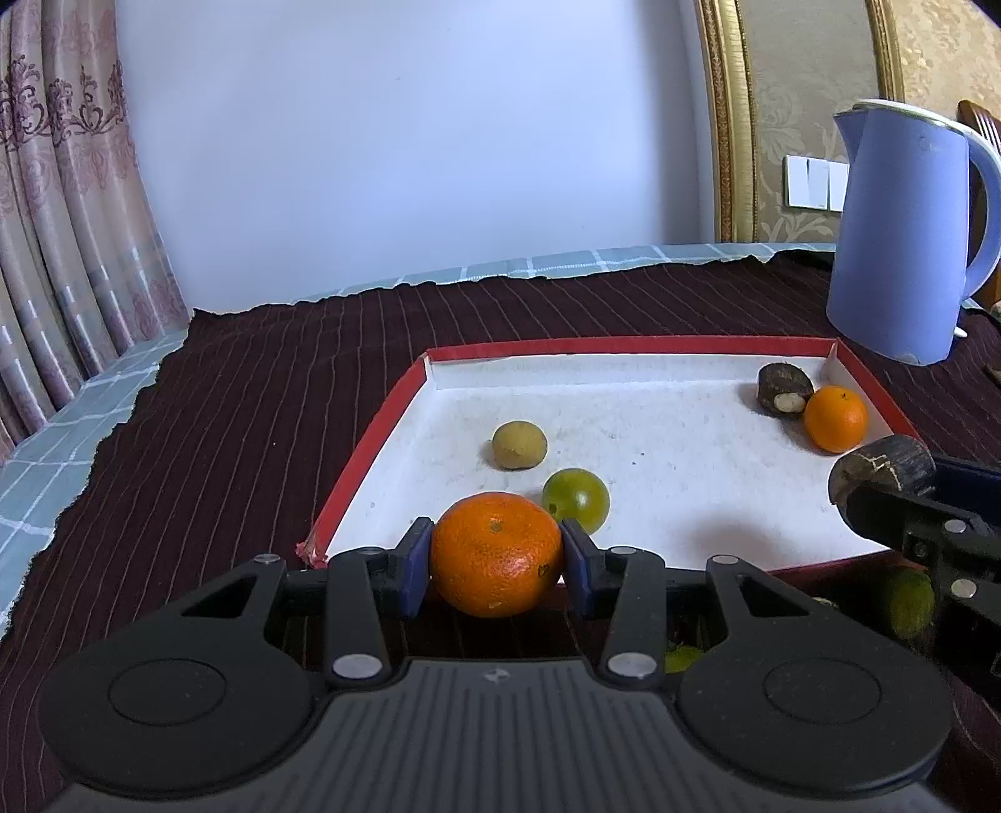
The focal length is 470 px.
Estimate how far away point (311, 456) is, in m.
0.313
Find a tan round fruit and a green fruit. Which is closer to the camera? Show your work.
Tan round fruit: pixel (518, 444), depth ≈ 25.6 cm
Green fruit: pixel (576, 499), depth ≈ 20.9 cm
Depths: 20.9 < 25.6
Closer: green fruit
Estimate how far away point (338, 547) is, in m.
0.214
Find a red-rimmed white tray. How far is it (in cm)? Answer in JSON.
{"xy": [376, 432], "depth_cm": 27.1}
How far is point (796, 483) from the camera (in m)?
0.222
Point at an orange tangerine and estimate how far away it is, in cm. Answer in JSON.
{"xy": [496, 552], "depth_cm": 12.5}
